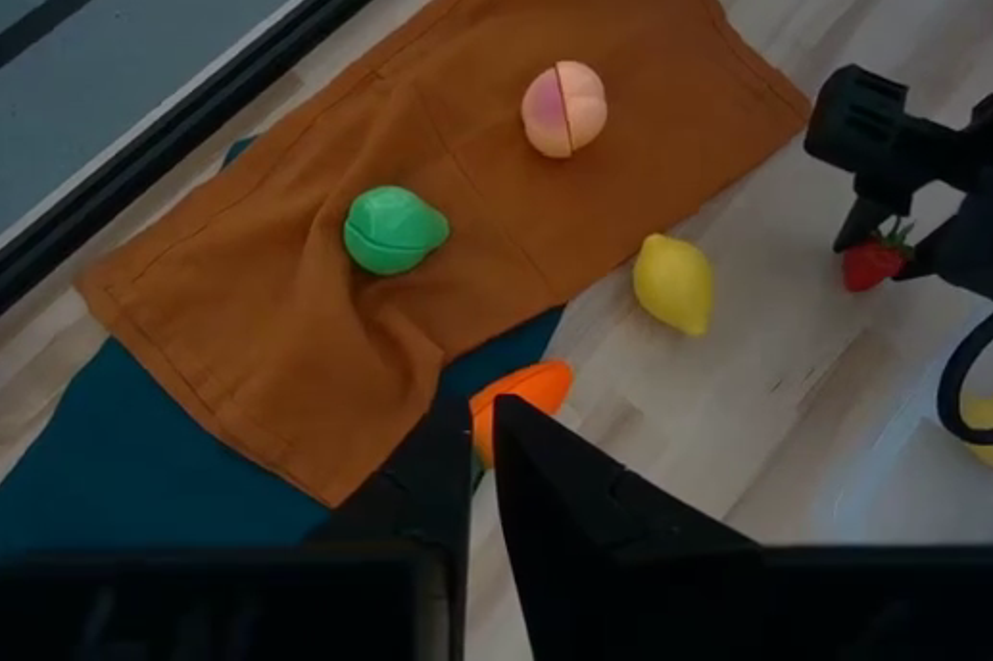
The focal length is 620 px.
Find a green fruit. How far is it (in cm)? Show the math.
Position in the image: (394, 225)
Endpoints: (359, 198), (421, 261)
Size in pixels = √((421 − 359)² + (261 − 198)²) = 88 px
Actual size ≈ 4.9 cm
Depth = focal length × actual size ÷ size in pixels = 620 × 4.9 ÷ 88 = 34.5 cm
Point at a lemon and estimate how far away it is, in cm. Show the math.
Position in the image: (673, 275)
Endpoints: (673, 239), (673, 325)
Size in pixels = 325 − 239 = 86 px
Actual size ≈ 5.0 cm
Depth = focal length × actual size ÷ size in pixels = 620 × 5.0 ÷ 86 = 36.0 cm
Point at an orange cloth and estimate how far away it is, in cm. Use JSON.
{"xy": [296, 346], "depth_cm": 34.1}
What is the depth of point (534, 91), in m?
0.378
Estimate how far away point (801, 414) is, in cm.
36.9
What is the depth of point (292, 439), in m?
0.345
